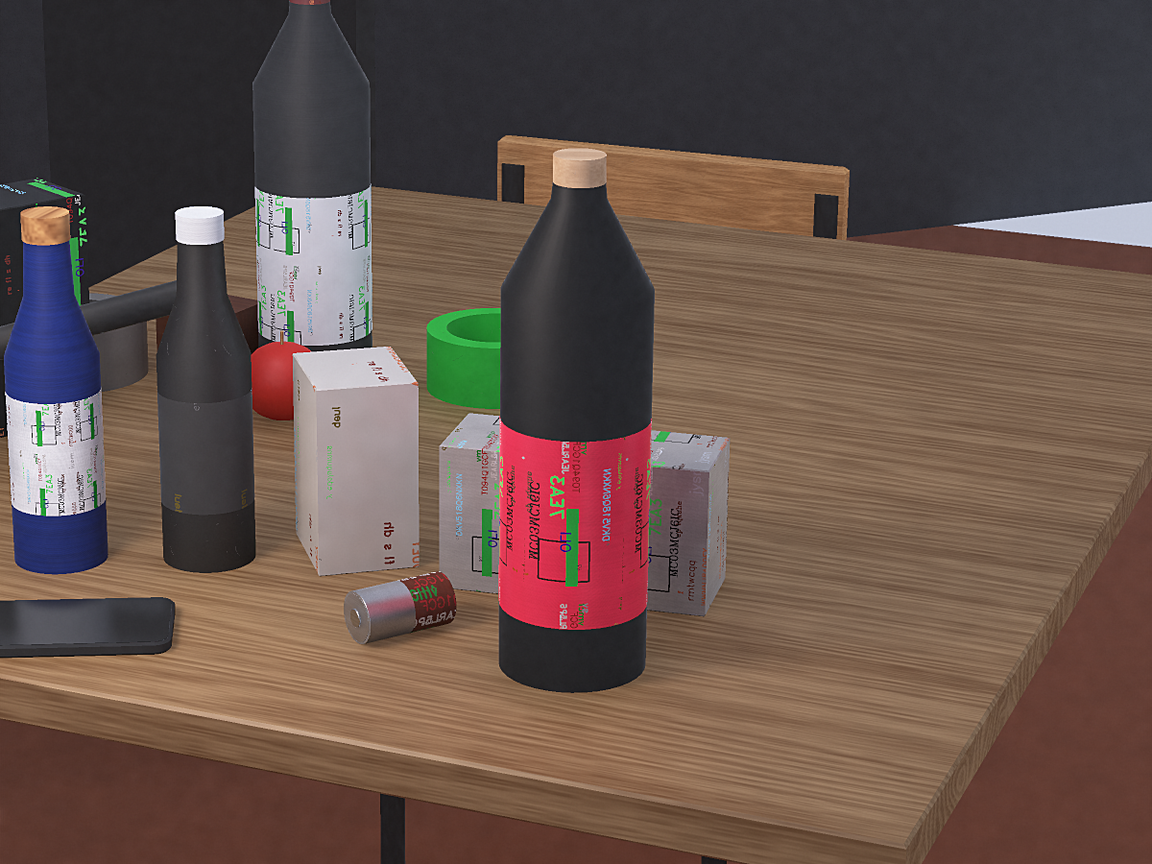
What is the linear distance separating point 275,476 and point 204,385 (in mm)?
223

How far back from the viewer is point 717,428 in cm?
209.9

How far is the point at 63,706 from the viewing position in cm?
164.9

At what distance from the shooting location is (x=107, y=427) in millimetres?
2081

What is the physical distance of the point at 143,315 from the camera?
1.918m

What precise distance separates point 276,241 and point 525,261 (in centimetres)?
57.2

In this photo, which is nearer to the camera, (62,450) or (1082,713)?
(62,450)

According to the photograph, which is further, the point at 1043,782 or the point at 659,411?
the point at 1043,782

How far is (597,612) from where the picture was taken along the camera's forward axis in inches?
64.28

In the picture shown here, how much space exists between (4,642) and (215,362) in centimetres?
22.3

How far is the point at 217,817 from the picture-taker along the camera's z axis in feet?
11.542

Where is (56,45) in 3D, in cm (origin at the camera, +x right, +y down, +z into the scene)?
(-65.6, -48.8, 356.5)

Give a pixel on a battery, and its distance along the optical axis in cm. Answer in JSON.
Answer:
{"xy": [399, 608], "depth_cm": 170.4}

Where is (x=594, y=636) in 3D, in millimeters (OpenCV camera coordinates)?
(11, 118, 1637)

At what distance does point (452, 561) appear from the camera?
1788 millimetres

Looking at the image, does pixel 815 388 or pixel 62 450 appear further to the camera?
pixel 815 388

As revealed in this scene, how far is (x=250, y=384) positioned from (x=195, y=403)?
41 millimetres

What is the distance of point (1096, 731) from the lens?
3795 millimetres
